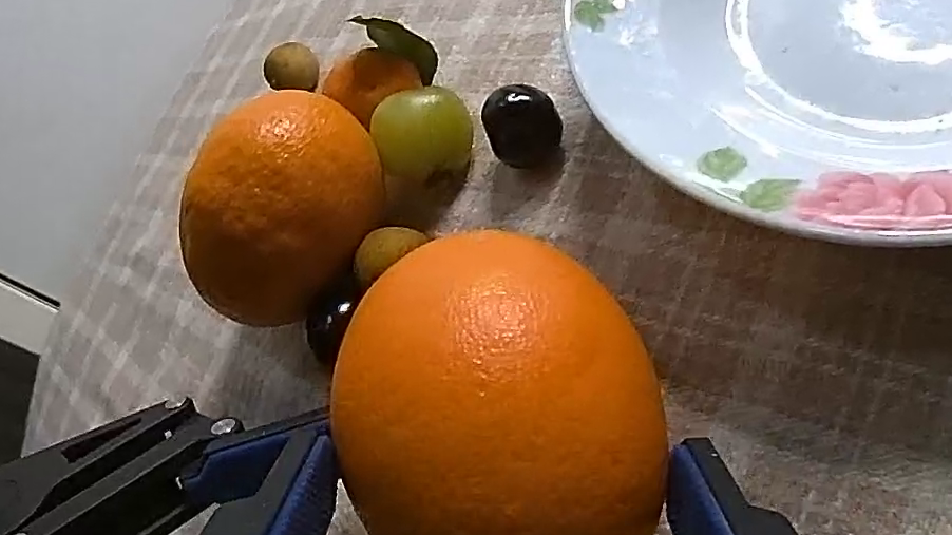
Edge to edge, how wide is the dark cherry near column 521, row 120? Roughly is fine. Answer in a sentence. The breadth of the dark cherry near column 521, row 120 is about 22 millimeters.
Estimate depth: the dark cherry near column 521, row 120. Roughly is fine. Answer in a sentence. From the look of it, the dark cherry near column 521, row 120 is 183 millimeters from the camera.
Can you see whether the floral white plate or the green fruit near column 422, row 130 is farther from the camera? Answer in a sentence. Between the floral white plate and the green fruit near column 422, row 130, the greater distance from the camera belongs to the green fruit.
